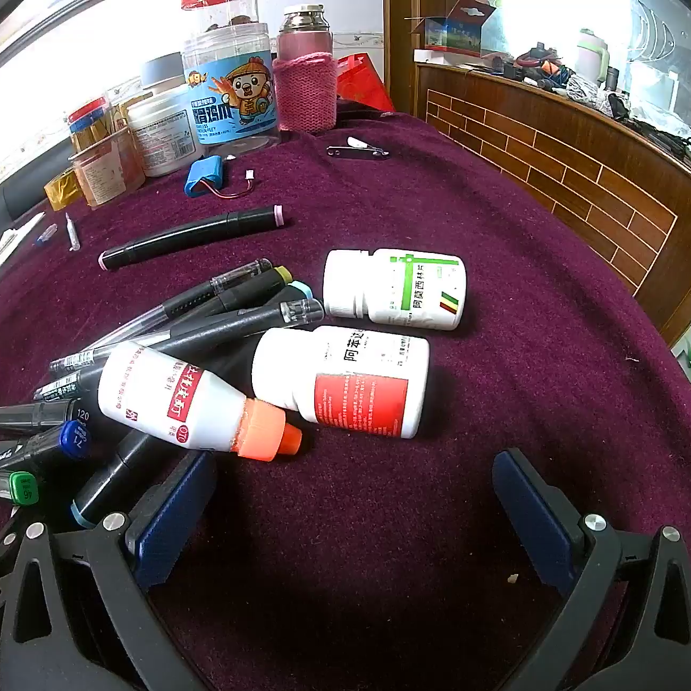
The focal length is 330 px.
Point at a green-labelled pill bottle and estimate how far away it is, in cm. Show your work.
Location: (397, 287)
Edge pixels: (323, 279), (465, 294)
Apparent size = √((465 − 323)² + (294 − 279)²) = 143 px
Physical size ≈ 5.9 cm
Distance from the camera = focal length × physical size / apparent size = 330 × 5.9 / 143 = 13.6 cm
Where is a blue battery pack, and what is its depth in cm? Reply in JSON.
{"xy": [206, 176], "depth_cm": 23.7}
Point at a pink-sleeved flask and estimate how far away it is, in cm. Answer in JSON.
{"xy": [304, 80], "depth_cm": 27.0}
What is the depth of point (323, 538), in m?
0.10
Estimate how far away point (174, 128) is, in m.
0.26
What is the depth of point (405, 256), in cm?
12.9
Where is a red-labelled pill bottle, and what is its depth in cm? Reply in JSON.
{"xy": [350, 383], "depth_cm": 9.5}
